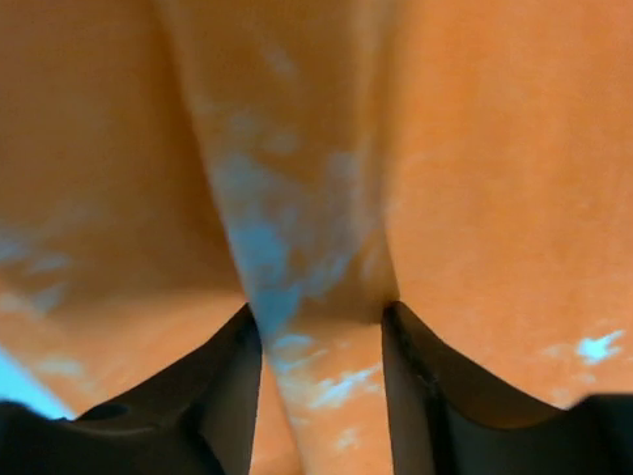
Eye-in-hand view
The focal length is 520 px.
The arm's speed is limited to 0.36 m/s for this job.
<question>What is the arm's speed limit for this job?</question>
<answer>The arm's speed limit is 0.36 m/s.</answer>
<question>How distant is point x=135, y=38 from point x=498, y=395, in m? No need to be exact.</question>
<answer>0.09m.</answer>
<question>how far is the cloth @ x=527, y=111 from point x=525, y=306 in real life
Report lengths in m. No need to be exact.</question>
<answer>0.07m.</answer>
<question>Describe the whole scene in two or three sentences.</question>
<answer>Orange fabric with irregular pale blue and white patches fills most of the view, and a folded strip of it runs down the middle. Two black gripper fingers come in from the bottom corners, one on each side of the fold. The picture is rather blurry, and a bright light-blue area shows at the lower left.</answer>
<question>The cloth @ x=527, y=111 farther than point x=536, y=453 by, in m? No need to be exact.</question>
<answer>0.07m.</answer>
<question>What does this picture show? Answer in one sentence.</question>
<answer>It shows a close-up of two black gripper fingers at a fold of orange fabric with pale blue and white patches.</answer>
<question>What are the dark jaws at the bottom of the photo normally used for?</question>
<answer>Gripping and holding things</answer>
